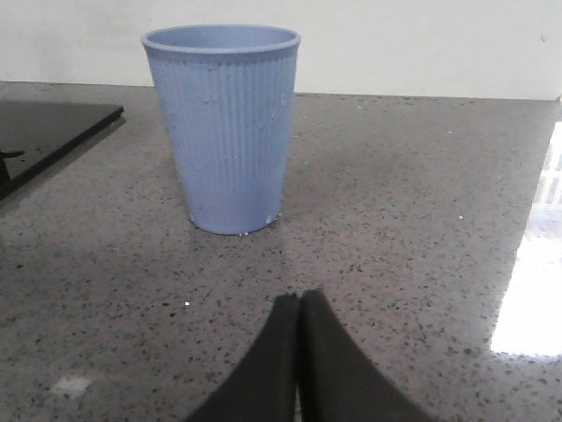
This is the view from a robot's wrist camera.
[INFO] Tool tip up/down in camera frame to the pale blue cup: Up.
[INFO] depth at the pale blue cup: 9.1 inches.
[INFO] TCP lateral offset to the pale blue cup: 1.5 inches to the left.
